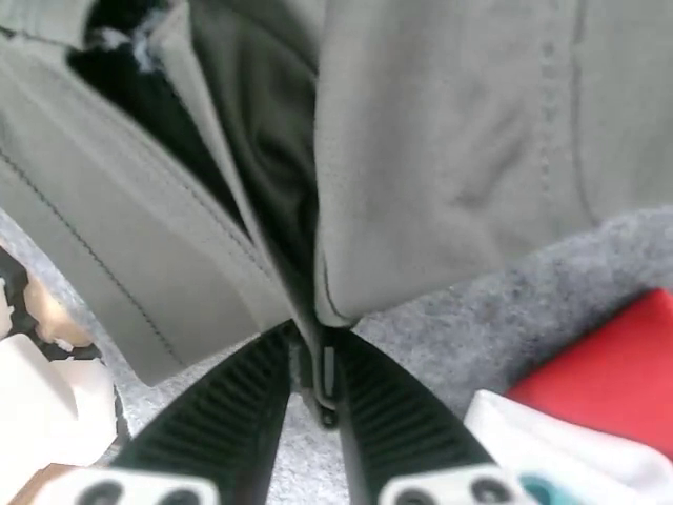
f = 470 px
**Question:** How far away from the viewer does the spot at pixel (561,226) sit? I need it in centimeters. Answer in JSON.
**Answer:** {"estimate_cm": 10.9}

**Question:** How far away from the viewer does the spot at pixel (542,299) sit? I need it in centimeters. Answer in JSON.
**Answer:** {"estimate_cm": 13.0}

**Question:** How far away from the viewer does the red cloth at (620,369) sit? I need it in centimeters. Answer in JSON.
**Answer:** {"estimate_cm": 11.6}

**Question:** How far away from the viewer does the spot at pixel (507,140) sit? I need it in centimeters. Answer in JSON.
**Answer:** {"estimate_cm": 10.2}

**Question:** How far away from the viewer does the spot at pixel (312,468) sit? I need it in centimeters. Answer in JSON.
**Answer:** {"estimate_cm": 19.5}

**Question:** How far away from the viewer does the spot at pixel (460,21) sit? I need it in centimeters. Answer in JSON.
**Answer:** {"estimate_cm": 9.4}

